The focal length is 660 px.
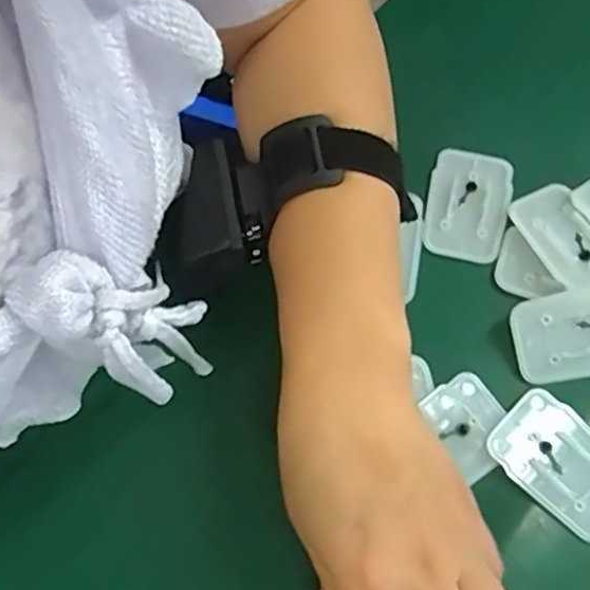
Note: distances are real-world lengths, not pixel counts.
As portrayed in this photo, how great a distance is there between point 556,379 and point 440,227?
0.103m

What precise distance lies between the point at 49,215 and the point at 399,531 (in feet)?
0.522

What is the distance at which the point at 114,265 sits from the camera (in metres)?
0.211

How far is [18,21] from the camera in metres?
0.181

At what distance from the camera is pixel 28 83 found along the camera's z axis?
19.1 cm

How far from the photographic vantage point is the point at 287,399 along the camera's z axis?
10.35 inches

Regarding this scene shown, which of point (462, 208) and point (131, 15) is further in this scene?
point (462, 208)

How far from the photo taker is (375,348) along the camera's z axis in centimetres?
25.5

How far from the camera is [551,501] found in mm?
302

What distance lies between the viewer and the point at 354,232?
0.265 m

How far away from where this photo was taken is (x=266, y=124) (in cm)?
30.4

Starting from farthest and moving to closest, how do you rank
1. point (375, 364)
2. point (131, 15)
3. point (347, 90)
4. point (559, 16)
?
point (559, 16) > point (347, 90) > point (375, 364) > point (131, 15)

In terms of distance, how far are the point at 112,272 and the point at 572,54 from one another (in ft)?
3.751

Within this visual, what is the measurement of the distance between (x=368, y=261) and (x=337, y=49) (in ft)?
0.328

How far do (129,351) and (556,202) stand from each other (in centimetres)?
25.8

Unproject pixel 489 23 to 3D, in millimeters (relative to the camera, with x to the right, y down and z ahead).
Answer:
(364, -506, 1253)

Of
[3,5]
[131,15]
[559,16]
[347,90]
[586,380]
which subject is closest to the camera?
[3,5]

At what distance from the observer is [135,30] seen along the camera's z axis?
8.43 inches

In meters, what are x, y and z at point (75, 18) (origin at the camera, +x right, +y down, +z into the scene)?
(-0.061, -0.077, 0.191)

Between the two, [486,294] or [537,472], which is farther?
[486,294]

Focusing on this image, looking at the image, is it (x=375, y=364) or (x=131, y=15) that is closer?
(x=131, y=15)

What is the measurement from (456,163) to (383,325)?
6.49 inches

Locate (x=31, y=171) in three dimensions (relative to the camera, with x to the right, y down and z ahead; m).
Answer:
(-0.077, -0.036, 0.200)
